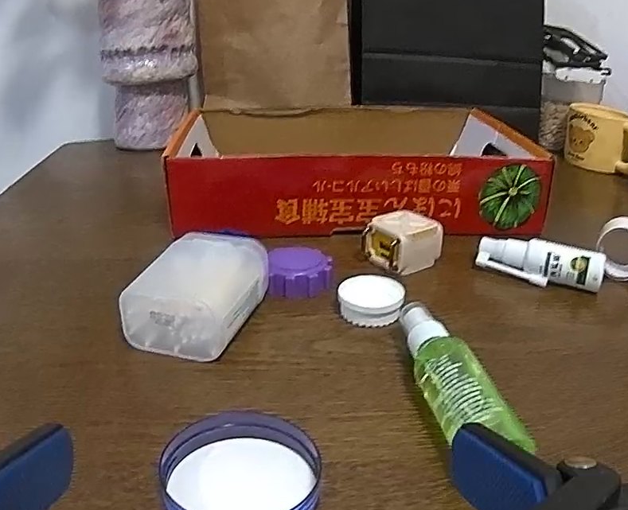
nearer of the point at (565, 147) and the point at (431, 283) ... The point at (431, 283).
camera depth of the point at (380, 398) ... 12 inches.
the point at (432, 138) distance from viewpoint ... 28 inches.
